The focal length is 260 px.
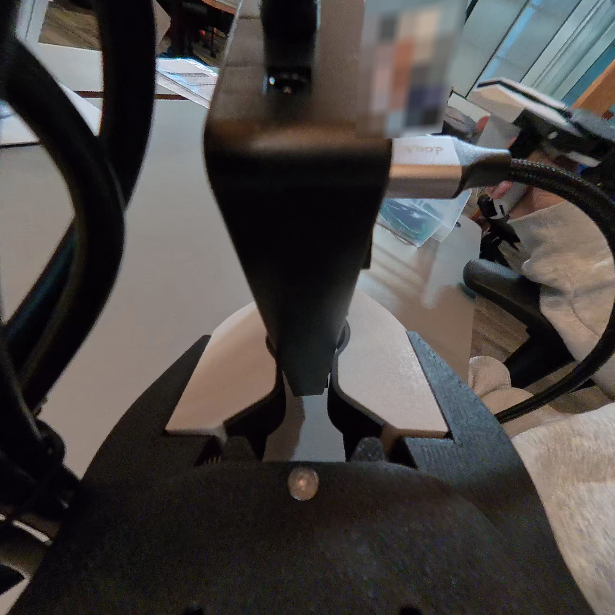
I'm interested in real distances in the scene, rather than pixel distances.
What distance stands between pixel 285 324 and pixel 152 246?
21.0cm

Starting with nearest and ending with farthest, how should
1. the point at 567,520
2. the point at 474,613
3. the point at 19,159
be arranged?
1. the point at 474,613
2. the point at 567,520
3. the point at 19,159

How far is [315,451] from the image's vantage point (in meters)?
0.167

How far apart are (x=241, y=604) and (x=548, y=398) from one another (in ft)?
0.534

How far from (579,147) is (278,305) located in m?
0.354

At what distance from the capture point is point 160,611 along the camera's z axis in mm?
37

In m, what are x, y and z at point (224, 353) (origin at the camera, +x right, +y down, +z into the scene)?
(-0.028, 0.015, 0.086)

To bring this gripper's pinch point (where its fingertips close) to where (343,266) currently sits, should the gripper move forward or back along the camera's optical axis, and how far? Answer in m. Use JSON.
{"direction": "back", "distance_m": 0.090}

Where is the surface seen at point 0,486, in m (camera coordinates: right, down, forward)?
(-0.056, 0.033, 0.047)

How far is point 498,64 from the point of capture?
4.810 meters

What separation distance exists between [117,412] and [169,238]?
157 millimetres

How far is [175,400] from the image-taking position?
70 millimetres

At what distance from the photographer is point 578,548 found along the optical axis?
16.0cm

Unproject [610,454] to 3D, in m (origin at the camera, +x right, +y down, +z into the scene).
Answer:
(0.221, 0.108, 0.189)

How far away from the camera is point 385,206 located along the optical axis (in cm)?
38.2

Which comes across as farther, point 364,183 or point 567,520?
point 567,520

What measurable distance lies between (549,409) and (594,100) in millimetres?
2725

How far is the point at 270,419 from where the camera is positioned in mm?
75

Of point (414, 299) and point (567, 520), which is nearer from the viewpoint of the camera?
point (567, 520)

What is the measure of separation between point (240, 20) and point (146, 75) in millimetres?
18

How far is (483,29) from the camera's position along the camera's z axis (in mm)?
4669

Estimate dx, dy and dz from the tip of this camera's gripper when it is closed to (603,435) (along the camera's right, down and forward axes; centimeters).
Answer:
(22.5, 10.6, 5.1)

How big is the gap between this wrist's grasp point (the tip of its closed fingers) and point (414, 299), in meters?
0.212

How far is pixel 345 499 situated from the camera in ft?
0.156

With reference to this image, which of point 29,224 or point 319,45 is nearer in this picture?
point 319,45

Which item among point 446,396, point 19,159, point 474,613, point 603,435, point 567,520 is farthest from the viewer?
point 19,159

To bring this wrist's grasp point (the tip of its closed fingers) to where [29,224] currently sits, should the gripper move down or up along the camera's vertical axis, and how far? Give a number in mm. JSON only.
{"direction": "up", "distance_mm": 55}
